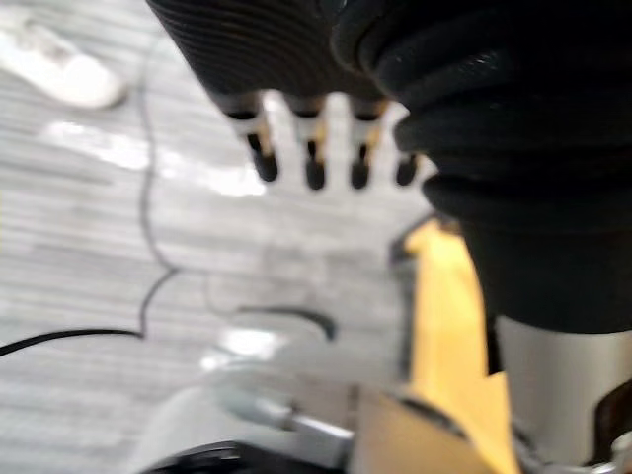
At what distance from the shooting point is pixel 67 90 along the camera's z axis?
528 mm

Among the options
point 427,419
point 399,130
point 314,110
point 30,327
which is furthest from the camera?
point 30,327

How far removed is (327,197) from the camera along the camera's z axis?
62.5 cm

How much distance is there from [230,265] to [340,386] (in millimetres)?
436

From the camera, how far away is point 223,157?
0.601 metres

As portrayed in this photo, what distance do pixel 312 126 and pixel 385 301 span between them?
509 mm

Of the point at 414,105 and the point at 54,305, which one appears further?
the point at 54,305

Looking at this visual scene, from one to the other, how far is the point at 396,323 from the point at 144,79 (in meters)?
0.704

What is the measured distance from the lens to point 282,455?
0.120 metres

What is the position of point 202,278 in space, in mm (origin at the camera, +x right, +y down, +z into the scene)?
(-219, 61, 537)

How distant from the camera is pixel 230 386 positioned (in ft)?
0.477

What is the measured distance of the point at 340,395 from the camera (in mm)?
150

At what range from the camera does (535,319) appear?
65 millimetres

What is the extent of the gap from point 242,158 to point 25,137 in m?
0.373

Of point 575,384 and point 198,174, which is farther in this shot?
point 198,174

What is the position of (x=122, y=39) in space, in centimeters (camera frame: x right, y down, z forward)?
(-41.8, -42.5, 61.7)

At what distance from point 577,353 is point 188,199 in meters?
0.603

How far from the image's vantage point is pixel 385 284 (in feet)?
1.971

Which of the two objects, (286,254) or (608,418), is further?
(286,254)

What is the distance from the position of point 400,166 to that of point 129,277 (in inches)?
20.67

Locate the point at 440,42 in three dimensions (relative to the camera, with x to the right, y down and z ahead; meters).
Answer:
(0.020, -0.035, 0.052)

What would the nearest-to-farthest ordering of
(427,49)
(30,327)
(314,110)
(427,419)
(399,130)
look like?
(427,49) < (399,130) < (314,110) < (427,419) < (30,327)

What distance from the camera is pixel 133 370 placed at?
0.483 m
